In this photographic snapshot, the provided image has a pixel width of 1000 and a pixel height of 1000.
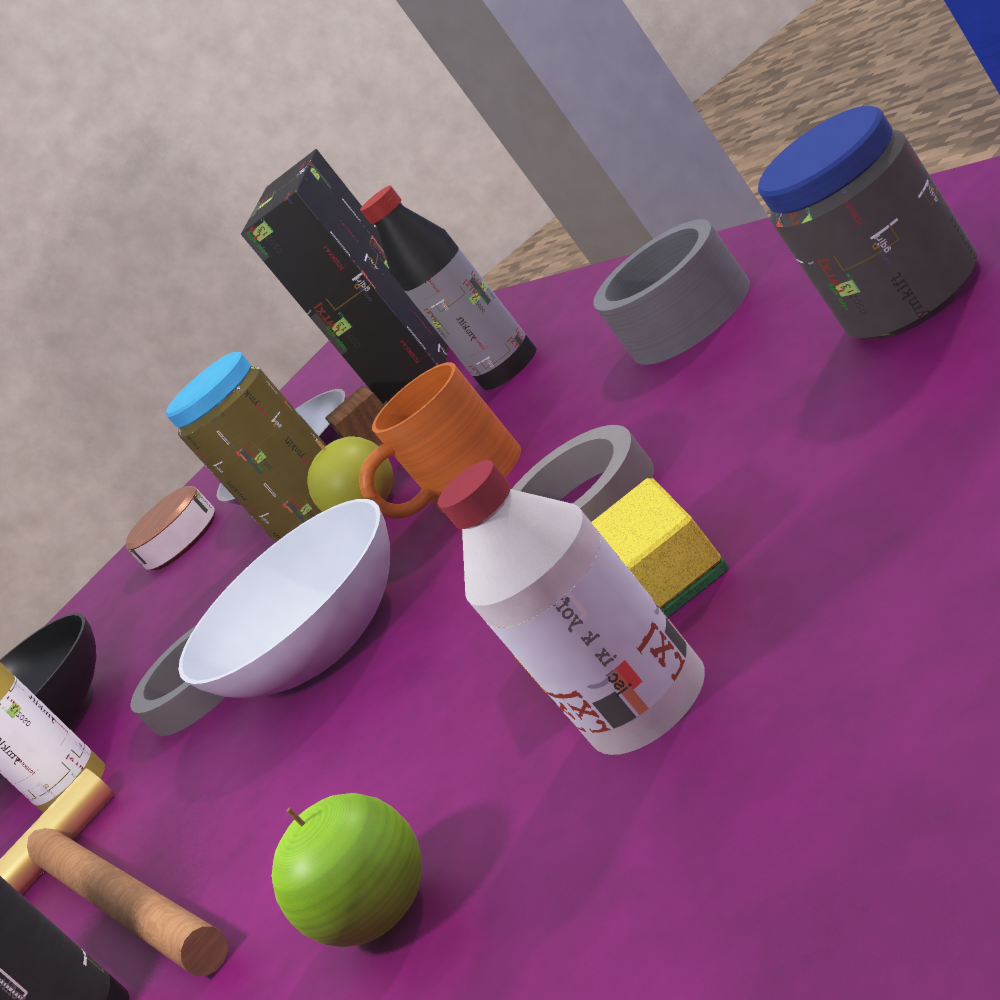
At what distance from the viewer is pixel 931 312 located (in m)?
0.82

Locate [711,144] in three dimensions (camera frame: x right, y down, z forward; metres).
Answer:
(0.350, -0.588, 2.540)

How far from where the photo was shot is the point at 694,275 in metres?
1.00

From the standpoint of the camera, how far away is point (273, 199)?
1.29 m

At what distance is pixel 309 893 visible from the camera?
0.67 meters

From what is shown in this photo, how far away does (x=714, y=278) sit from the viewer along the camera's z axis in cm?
100.6

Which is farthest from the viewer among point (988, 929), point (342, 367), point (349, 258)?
point (342, 367)

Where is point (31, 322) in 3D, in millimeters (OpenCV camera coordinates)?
(-1175, -445, 3852)

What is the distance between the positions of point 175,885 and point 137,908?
0.182 feet

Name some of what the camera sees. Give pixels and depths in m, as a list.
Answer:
- bottle (571, 612): 0.657 m
- box (342, 276): 1.276 m

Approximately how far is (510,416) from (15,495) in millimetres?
3088

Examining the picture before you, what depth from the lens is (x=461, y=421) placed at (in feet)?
3.38

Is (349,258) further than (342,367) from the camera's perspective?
No

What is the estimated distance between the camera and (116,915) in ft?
2.80

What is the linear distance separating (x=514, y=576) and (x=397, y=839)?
134 millimetres

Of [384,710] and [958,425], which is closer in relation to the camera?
[958,425]

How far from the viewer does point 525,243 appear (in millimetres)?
4078

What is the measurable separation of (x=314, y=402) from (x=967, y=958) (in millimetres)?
1011
